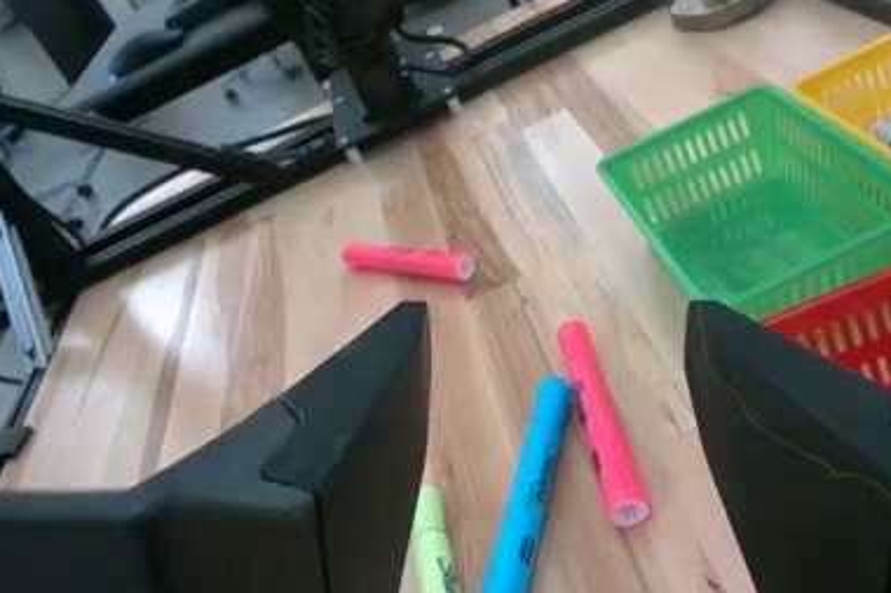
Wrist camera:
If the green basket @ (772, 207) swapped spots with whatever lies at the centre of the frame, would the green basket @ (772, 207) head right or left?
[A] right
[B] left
[B] left
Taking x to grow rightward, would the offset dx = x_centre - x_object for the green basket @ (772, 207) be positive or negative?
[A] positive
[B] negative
[B] negative
